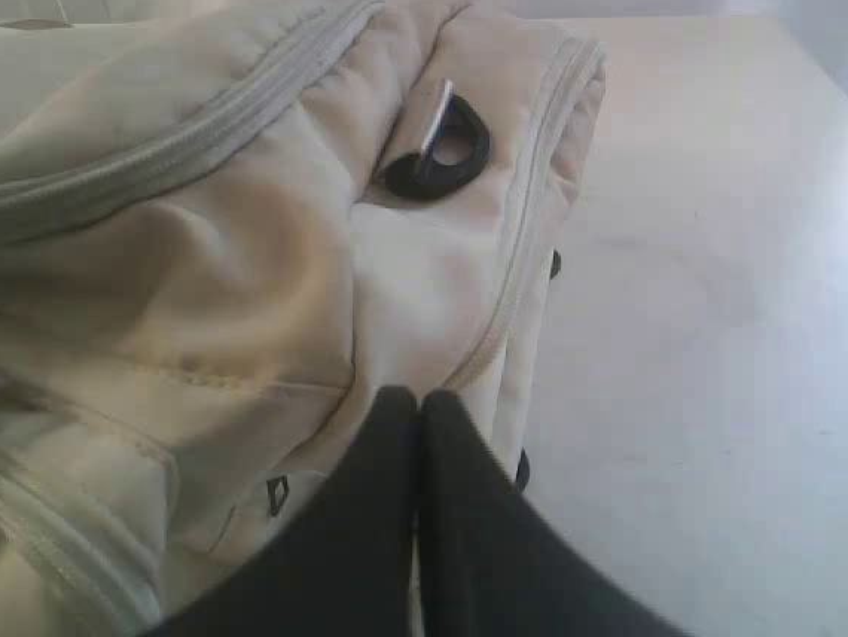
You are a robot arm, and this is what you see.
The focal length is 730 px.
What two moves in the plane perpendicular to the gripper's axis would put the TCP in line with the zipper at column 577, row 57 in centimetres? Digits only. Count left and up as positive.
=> (-6.0, 4.3)
